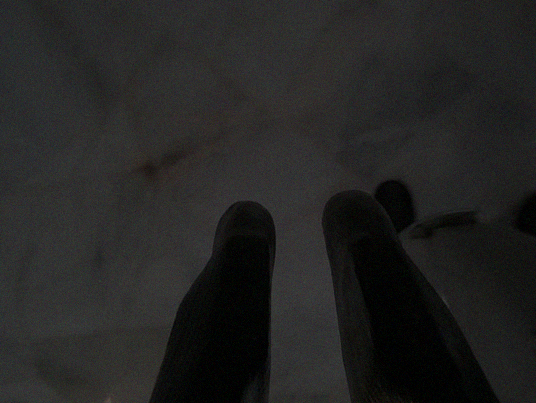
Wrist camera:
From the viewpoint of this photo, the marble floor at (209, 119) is 671 mm away.
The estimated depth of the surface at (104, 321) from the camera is 795 mm.
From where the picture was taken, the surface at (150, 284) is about 742 mm away.
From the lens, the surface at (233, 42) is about 656 mm away.
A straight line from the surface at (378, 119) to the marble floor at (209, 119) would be 302 mm long.
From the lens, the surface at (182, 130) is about 683 mm away.
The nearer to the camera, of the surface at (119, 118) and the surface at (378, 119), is the surface at (378, 119).
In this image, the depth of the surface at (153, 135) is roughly 699 mm.
